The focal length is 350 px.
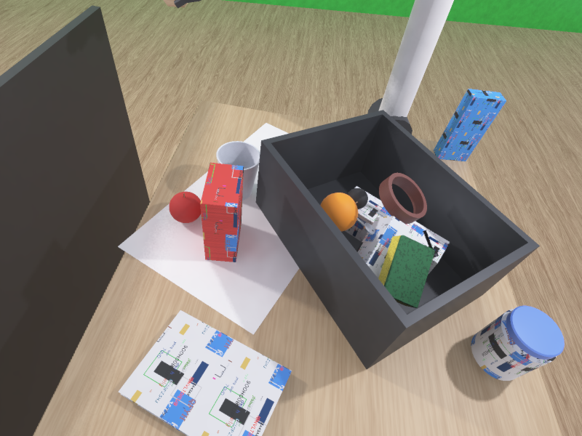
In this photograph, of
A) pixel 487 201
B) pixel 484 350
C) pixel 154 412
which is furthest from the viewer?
pixel 487 201

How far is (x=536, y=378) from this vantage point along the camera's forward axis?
1.980 feet

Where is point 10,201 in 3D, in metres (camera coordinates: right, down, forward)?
(-0.530, -0.031, 0.665)

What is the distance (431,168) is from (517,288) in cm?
139.9

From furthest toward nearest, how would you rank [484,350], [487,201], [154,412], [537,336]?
[487,201], [484,350], [537,336], [154,412]

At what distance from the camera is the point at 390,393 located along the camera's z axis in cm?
55.5

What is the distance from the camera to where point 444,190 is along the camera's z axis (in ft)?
2.234

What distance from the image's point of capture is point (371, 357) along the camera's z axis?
1.795ft

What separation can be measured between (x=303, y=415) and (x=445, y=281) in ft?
1.249

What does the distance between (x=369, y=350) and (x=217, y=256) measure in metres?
0.311

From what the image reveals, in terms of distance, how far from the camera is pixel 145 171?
1.888m

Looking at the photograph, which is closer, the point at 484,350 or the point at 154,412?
the point at 154,412

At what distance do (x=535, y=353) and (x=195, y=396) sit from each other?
49.3 cm

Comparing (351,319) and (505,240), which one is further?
(505,240)

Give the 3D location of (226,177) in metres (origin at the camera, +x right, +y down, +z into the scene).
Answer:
(-0.107, -0.067, 0.586)

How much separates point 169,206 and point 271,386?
0.378 metres

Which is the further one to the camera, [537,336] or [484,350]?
[484,350]

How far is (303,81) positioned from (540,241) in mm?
1916

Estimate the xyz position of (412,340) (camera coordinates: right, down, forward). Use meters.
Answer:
(0.212, 0.215, 0.617)

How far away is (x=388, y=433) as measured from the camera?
1.701ft

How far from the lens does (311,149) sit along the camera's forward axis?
2.358 ft

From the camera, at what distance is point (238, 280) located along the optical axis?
2.122 feet

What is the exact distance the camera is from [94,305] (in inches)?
41.99
